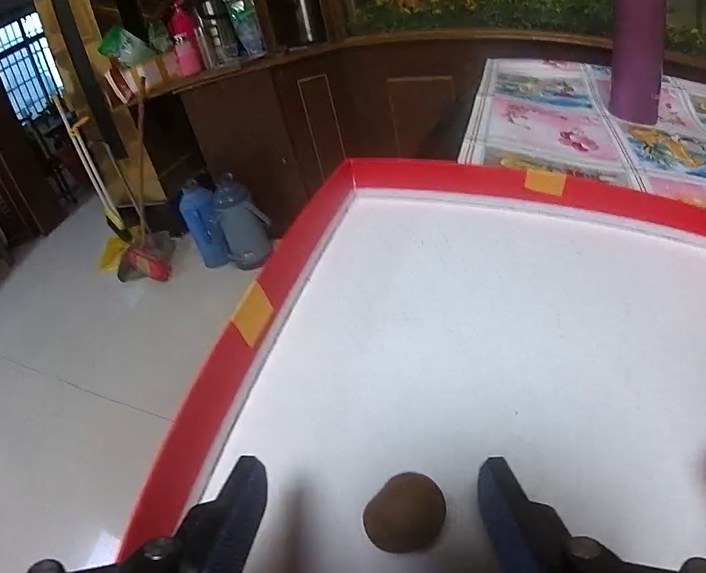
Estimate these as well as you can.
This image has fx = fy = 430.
Operator: how far apart the brown fruit seen at (x=405, y=512) and the red-rimmed tray seen at (x=522, y=175)
Use cm. Return JSON.
Robot: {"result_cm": 20.6}
Operator: How much distance lies between point (x=46, y=450) and point (x=671, y=460), point to point? Use cm. Return JSON.
Robot: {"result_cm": 168.9}
Operator: Tell me the distance from the viewpoint to the red-rimmed tray seen at (x=522, y=175). Use cm. Return JSON.
Robot: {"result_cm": 23.9}
Operator: How far does the camera sit from the brown fruit seen at (x=405, y=512)? Use cm. Return JSON.
Robot: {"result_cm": 10.9}
Operator: Give the depth of point (x=119, y=461) relative to the camera. Use cm. Return JSON.
Robot: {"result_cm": 107.7}
Operator: Could you check if point (x=422, y=47) is closer to the camera than 200 cm? Return JSON.
Robot: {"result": true}
Operator: Distance of point (x=551, y=27) from the lens? Use cm. Return JSON.
Robot: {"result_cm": 105.4}
